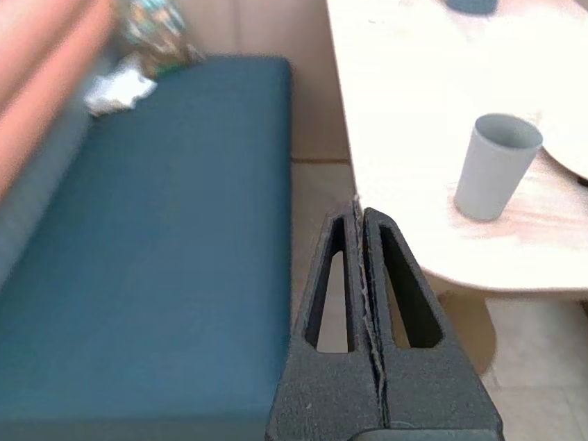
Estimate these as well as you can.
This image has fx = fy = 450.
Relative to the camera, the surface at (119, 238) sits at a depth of 905 millimeters.
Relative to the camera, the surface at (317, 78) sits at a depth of 1615 millimeters.
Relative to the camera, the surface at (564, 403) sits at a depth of 1161 millimeters.
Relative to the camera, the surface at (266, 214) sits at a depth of 957 millimeters.
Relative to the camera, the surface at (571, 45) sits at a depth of 944 millimeters.
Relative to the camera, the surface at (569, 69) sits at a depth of 583 millimeters.
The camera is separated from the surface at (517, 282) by 484 millimeters.
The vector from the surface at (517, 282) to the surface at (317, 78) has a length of 1277 millimeters.
